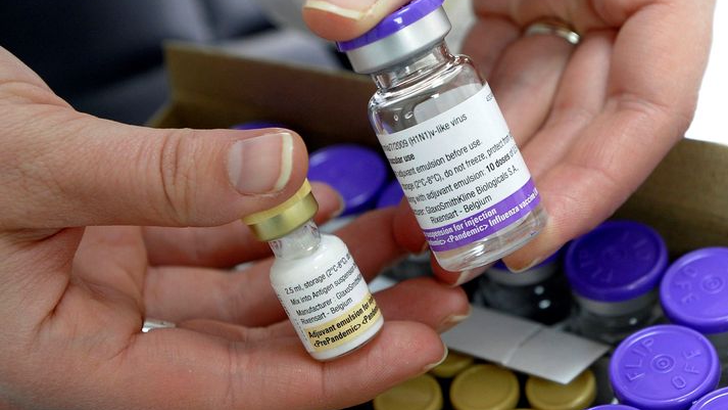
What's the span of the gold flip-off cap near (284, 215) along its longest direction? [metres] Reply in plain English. At full length, the gold flip-off cap near (284, 215) measures close to 0.013 m.
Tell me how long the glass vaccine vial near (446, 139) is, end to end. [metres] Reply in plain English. Taking its longest dimension, the glass vaccine vial near (446, 139) measures about 0.048 m.
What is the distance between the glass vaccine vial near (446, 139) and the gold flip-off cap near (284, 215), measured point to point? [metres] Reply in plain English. The estimated distance from the gold flip-off cap near (284, 215) to the glass vaccine vial near (446, 139) is 0.033 m.
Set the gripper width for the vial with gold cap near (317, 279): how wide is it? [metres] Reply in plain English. To fit around the vial with gold cap near (317, 279), the fingers should spread 0.016 m.
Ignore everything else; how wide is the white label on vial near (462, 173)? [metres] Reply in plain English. The true width of the white label on vial near (462, 173) is 0.023 m.
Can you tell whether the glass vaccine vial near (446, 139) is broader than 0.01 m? yes
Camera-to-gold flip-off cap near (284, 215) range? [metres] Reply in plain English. Along the camera's viewing axis, the gold flip-off cap near (284, 215) is 0.255 m out.
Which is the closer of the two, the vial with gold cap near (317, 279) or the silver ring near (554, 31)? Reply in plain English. Of the vial with gold cap near (317, 279) and the silver ring near (554, 31), the shallower in depth is the vial with gold cap.
